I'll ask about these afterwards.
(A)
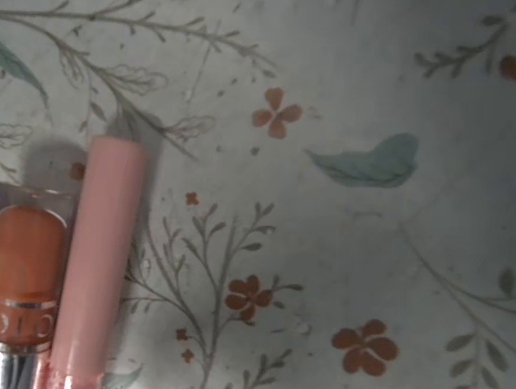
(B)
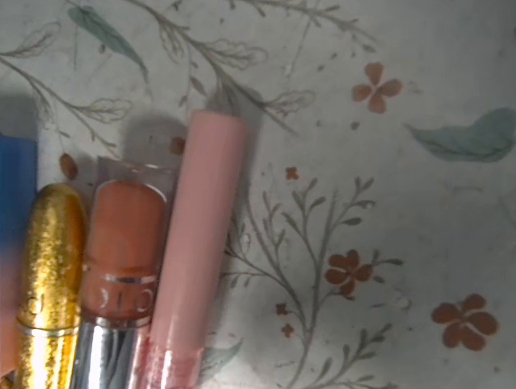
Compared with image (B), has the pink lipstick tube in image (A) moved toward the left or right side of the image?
left

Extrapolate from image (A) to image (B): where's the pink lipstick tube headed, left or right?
right

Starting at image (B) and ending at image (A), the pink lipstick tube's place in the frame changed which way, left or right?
left

